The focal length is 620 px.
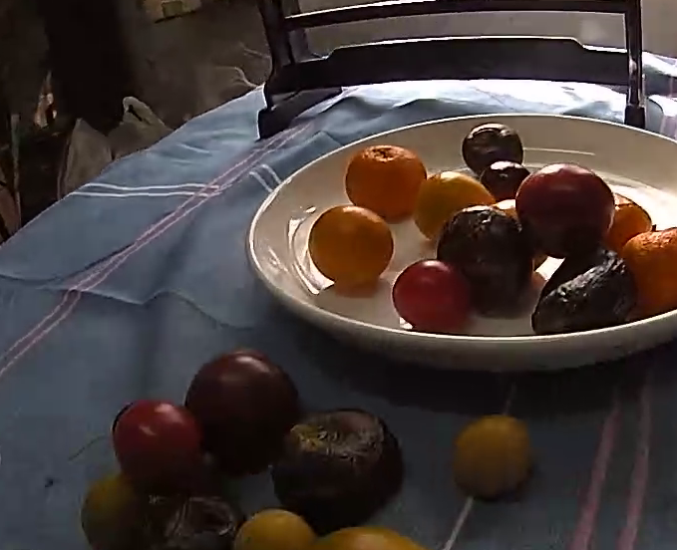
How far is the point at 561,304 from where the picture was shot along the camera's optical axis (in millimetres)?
202

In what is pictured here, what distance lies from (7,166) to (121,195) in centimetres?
161.0

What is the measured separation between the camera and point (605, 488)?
172 mm

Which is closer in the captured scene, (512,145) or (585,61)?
(512,145)

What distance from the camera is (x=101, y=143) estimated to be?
1.332 m

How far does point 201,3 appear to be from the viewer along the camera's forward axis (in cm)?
121.8

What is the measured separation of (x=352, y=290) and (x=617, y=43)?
1.061 metres

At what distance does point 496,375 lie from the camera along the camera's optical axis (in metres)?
0.231

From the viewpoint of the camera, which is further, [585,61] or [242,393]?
[585,61]

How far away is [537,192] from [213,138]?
1.407ft

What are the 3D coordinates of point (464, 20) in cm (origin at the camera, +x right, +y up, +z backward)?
(25.1, 55.5, -121.5)

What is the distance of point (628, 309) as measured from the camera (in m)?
0.197

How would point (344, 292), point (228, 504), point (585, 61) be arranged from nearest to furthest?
point (228, 504) < point (344, 292) < point (585, 61)

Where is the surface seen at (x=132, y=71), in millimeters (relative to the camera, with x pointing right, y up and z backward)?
(-589, 616, -1654)

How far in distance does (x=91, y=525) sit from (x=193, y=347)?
111 mm

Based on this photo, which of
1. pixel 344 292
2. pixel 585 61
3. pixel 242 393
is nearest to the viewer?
pixel 242 393

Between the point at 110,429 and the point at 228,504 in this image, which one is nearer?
the point at 228,504

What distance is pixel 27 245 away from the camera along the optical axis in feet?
1.536

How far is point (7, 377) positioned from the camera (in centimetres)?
31.1

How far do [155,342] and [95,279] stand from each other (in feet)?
0.407

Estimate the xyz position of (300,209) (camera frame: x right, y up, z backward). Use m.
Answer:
(-0.021, 0.037, -0.347)

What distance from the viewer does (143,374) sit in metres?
0.275

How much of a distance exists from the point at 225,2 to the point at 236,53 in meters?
0.160
